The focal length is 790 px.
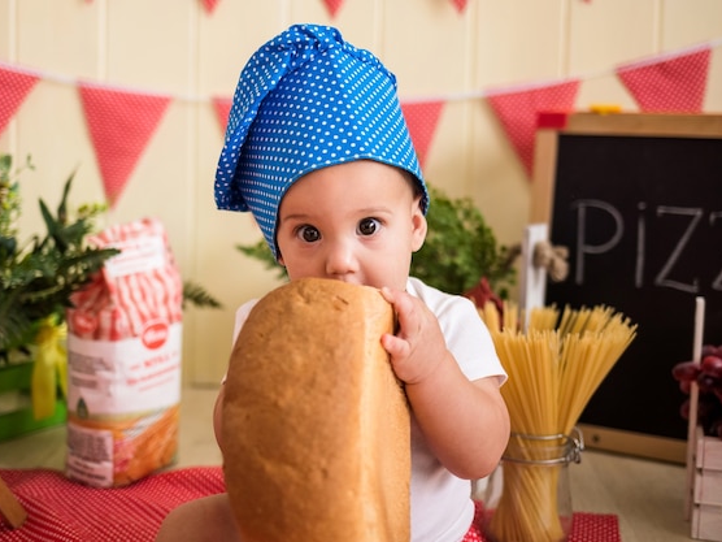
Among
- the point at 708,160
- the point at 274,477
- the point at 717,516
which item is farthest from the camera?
the point at 708,160

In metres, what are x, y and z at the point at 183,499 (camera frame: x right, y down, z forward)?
(-0.27, 0.35, 1.22)

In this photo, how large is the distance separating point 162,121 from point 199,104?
0.29 ft

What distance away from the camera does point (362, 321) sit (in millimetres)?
656

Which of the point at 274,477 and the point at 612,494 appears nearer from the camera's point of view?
the point at 274,477

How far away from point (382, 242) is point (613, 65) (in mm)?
963

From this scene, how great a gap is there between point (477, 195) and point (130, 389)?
83 centimetres

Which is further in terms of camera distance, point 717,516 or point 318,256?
point 717,516

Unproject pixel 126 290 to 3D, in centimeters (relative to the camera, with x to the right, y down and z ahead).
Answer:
(-37, 3, 126)

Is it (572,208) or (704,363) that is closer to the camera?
(704,363)

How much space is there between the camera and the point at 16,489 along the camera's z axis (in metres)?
1.22

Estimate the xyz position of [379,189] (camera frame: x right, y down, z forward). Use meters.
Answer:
(0.02, -0.09, 0.85)

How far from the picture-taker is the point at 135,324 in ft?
4.08

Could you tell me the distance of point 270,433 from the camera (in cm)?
61

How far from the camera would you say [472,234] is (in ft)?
4.82

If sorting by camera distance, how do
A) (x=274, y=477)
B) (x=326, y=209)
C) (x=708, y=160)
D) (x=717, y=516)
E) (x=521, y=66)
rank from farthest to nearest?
(x=521, y=66), (x=708, y=160), (x=717, y=516), (x=326, y=209), (x=274, y=477)

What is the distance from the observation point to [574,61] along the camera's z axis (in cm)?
160

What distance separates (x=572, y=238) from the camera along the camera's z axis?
1454 mm

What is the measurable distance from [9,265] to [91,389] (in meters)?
0.26

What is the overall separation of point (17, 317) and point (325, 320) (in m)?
0.81

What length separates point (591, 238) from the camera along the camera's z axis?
4.73 ft

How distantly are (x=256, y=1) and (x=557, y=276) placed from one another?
88cm

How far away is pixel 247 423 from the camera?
62 centimetres
